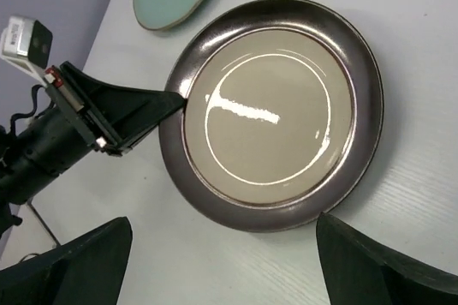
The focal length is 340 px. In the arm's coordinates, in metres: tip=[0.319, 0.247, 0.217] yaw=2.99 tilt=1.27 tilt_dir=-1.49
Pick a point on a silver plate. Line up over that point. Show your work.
Silver plate: at (308, 18)
Spot straight below the gripper: (358, 254)
Gap right in the image ≈ -0.002 m
Gap up in the image ≈ 0.211 m
Image right, in the arm's axes = (cos(yaw), sin(yaw)) = (cos(2.99), sin(2.99)) = (-0.989, 0.151)
Image up, in the arm's axes = (-sin(yaw), cos(yaw)) = (-0.151, -0.989)
Move = gap right · image right + gap up · image up = -0.002 · (-0.989, 0.151) + 0.211 · (-0.151, -0.989) = (-0.030, -0.209) m
New position = tip + move = (0.319, 0.247) + (-0.030, -0.209) = (0.289, 0.038) m
Distance to move = √((-0.030)² + (-0.209)²) = 0.211 m
Already lined up (within 0.02 m)? 0.211 ≥ 0.02, so no
